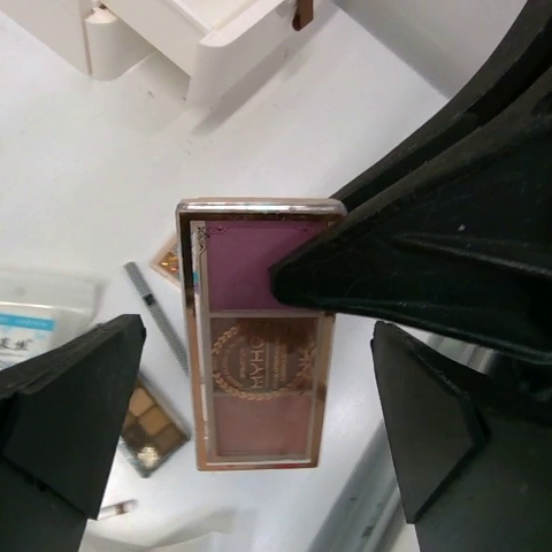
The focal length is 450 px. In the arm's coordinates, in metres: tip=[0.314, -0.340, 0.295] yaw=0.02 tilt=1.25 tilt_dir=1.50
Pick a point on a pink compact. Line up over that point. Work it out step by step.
Pink compact: at (261, 351)
Where the gripper would land: (254, 330)
Offset right in the picture ≈ 0.003 m
Offset up in the picture ≈ -0.007 m
Picture right, in the arm's axes = (cos(yaw), sin(yaw)) = (cos(0.02), sin(0.02)) = (1.000, 0.020)
Picture up, in the arm's axes = (-sin(yaw), cos(yaw)) = (-0.020, 1.000)
Move = offset right × picture right + offset up × picture up = 0.003 × (1.000, 0.020) + (-0.007) × (-0.020, 1.000) = (0.003, -0.007) m
New position = tip + move = (0.314, -0.340) + (0.003, -0.007) = (0.317, -0.347) m
Length of the move = √(0.003² + (-0.007)²) = 0.008 m
Lined up already (within 0.02 m)? 0.008 < 0.02, so yes
